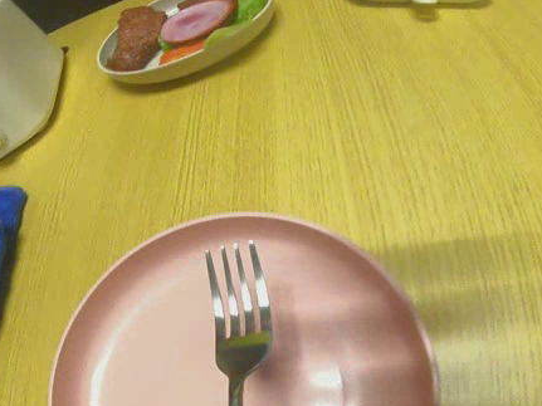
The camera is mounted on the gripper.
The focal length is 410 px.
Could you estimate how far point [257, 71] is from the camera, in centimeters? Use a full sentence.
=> The z-distance from the camera to point [257, 71] is 32.5 cm.
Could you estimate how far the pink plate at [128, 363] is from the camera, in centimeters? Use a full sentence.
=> The z-distance from the camera to the pink plate at [128, 363] is 18.8 cm.
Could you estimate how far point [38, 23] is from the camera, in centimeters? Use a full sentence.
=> The z-distance from the camera to point [38, 23] is 59.9 cm.
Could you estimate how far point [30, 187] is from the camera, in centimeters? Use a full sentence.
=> The z-distance from the camera to point [30, 187] is 32.2 cm.
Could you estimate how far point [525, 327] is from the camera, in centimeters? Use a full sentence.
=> The z-distance from the camera to point [525, 327] is 15.5 cm.
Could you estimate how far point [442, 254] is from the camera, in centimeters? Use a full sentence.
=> The z-distance from the camera to point [442, 254] is 18.9 cm.
